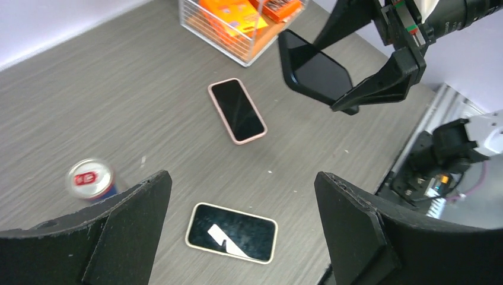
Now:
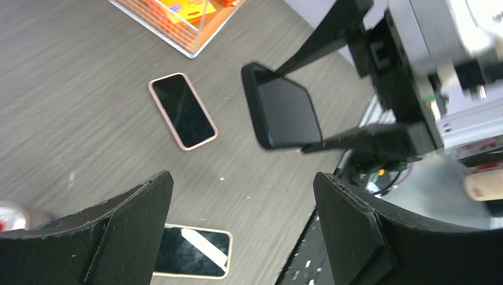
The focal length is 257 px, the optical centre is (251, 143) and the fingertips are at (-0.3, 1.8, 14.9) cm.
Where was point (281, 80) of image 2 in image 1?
[319, 55]
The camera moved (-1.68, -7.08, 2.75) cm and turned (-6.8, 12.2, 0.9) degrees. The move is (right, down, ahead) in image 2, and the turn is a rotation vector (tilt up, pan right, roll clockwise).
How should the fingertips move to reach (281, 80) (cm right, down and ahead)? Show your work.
In image 1: (319, 55)
Lens distortion: small
With the camera's turn undone = (319, 55) rotated by (6.8, -12.2, -0.9) degrees = (263, 22)
Shift in y = 22 - 80 = -58 px
Pixels from centre = 22 - 143 = -121 px
Depth = (focal length * move down - pixels from centre * move ahead) / shift = (257 * (-7.08) - (-121) * 2.75) / (-58) = (-1819.56 - (-332.75)) / (-58) = -1486.81 / (-58) = 25.6 cm
Right of the camera = (x - centre x) * depth / focal length = (281 - 251) * 25.6 / 257 = 3.0 cm
Down from the camera = (y - centre y) * depth / focal length = (80 - 143) * 25.6 / 257 = -6.3 cm
From the fingertips = (right, down, depth) - fingertips = (3.0, -6.3, 25.6) - (-0.3, 1.8, 14.9) = (3.3, -8.1, 10.7) cm
Would the fingertips close on that exact spot? no
